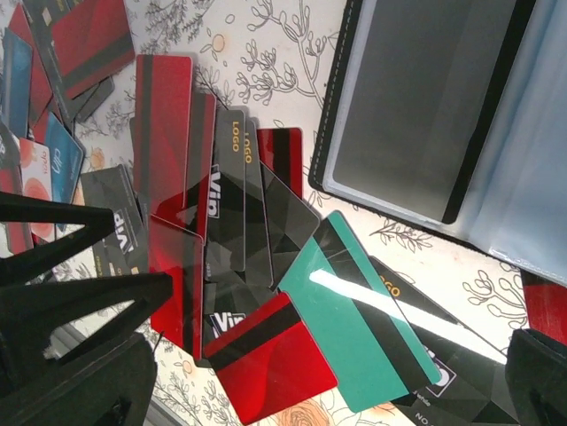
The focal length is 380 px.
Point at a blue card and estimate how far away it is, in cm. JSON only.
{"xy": [18, 51], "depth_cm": 31.7}
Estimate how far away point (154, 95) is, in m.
0.23
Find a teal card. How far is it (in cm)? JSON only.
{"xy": [383, 366], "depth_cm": 17.2}
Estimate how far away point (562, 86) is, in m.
0.11
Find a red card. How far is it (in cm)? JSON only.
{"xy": [265, 357], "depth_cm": 21.0}
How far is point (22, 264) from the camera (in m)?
0.21
